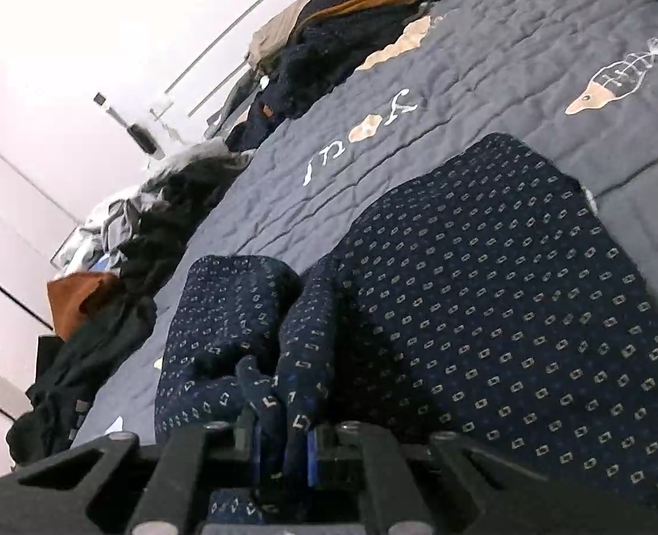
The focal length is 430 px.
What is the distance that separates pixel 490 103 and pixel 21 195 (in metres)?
2.687

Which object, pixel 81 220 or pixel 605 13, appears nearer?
pixel 605 13

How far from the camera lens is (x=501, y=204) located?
0.261 meters

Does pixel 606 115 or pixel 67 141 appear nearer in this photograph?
pixel 606 115

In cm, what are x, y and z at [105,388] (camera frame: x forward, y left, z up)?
(64.1, 37.2, -19.9)

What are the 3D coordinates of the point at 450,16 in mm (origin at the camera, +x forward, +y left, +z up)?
(718, -242, 482)

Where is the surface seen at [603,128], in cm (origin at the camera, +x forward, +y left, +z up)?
(28.1, -21.7, 11.2)

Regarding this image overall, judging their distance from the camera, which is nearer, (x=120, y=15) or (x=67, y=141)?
(x=120, y=15)

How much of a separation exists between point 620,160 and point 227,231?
59.0cm

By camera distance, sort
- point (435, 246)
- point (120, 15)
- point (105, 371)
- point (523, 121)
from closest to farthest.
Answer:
point (435, 246)
point (523, 121)
point (105, 371)
point (120, 15)

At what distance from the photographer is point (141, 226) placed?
31.50 inches

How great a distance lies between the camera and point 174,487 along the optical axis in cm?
6.2

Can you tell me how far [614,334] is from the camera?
16.1 centimetres

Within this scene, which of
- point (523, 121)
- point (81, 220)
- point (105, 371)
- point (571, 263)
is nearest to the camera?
point (571, 263)

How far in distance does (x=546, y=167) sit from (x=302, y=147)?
562mm

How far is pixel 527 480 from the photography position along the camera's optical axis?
0.217ft

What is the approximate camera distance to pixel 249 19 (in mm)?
1644

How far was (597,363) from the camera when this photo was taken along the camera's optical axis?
162 mm

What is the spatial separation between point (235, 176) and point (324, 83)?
0.295 metres

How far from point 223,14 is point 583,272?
1.931 metres

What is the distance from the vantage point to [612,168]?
0.253m

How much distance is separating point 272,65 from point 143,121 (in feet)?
3.105

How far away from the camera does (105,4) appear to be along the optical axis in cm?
161.6
